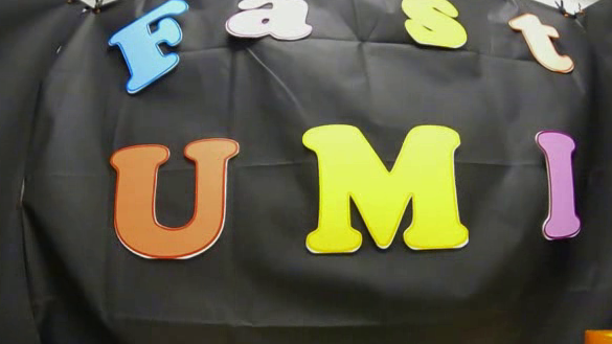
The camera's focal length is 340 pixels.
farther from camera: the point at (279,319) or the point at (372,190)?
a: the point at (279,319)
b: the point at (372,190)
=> b
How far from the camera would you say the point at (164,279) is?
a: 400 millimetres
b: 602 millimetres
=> b
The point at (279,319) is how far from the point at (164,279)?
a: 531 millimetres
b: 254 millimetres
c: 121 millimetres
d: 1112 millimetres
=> b
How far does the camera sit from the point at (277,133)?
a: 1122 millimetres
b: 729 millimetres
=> b
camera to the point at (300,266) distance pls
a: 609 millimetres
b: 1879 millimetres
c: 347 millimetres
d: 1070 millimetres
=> a
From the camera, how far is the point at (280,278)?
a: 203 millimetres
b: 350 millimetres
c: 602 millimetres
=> c
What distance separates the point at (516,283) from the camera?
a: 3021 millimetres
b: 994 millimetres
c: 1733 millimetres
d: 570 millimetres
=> d
